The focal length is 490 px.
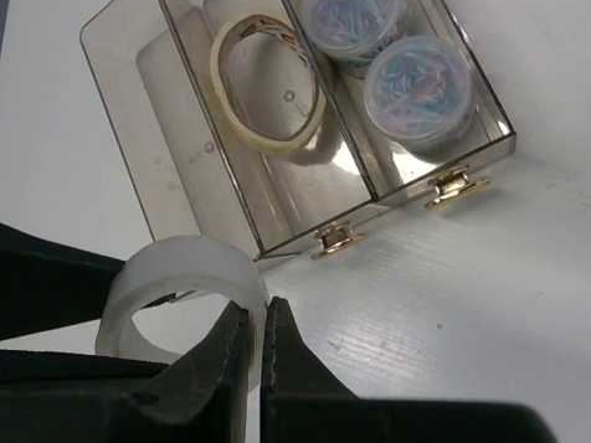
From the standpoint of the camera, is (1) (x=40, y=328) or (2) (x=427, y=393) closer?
(1) (x=40, y=328)

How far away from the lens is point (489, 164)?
0.999ft

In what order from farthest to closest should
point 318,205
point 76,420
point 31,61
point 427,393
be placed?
point 31,61 → point 318,205 → point 427,393 → point 76,420

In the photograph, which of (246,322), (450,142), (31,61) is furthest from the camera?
(31,61)

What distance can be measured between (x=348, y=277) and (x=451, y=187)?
0.101 metres

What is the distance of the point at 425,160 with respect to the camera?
322 mm

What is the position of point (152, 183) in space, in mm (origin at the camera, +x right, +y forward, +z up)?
(-109, 369, 29)

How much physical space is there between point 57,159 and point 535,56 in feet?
1.361

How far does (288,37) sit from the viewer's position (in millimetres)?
356

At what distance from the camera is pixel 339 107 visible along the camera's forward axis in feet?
0.958

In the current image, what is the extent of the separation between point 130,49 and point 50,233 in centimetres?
19.7

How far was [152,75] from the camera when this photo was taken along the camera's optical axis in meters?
0.421

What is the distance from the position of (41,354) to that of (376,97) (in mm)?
231

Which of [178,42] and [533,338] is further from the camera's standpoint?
[178,42]

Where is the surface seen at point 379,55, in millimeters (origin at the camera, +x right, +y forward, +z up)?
(48, 287, 95)

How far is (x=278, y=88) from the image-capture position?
0.371 metres

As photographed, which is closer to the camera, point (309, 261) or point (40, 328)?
point (40, 328)

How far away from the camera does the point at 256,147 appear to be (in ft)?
1.097

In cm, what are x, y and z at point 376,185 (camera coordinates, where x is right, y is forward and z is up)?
(5.6, 34.0, 2.4)

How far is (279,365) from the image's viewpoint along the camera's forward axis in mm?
90

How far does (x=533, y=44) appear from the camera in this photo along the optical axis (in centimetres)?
30.2

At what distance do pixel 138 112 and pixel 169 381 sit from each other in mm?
352

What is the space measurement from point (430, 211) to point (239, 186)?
0.414ft
